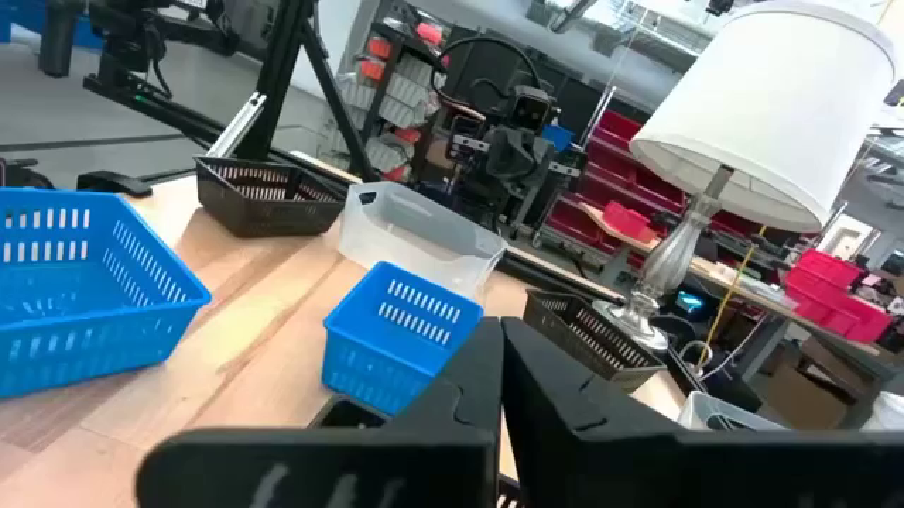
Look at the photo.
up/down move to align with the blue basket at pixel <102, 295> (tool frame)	down: 0.086 m
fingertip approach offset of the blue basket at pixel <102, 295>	0.200 m
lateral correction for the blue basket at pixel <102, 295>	left: 0.265 m
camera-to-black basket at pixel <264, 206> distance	0.488 m
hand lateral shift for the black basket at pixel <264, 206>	left: 0.214 m
